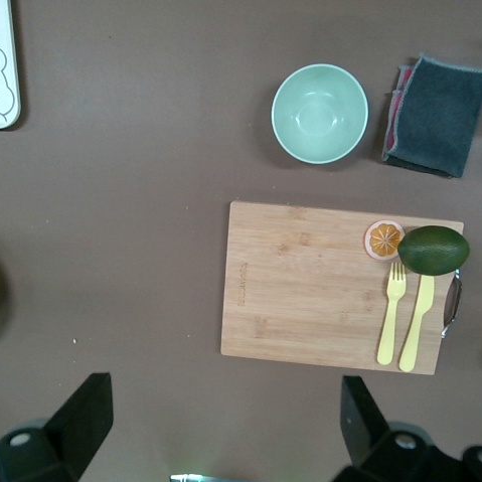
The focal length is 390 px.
How far does the hand have to reach forward to get level with the cutting board @ (306, 301)? (in metres)
Answer: About 0.406 meters.
Based on this wrist cam shot, is the yellow fork @ (395, 292) left of where the TCP is now?
Answer: No.
What left-right shift would put the TCP in line with the cutting board @ (306, 301)? (in metres)
Answer: 0.089 meters to the right.
What forward distance along the gripper's pointing direction separates the fingertips from the yellow fork @ (395, 292)? (in metres)
Answer: About 0.389 meters.
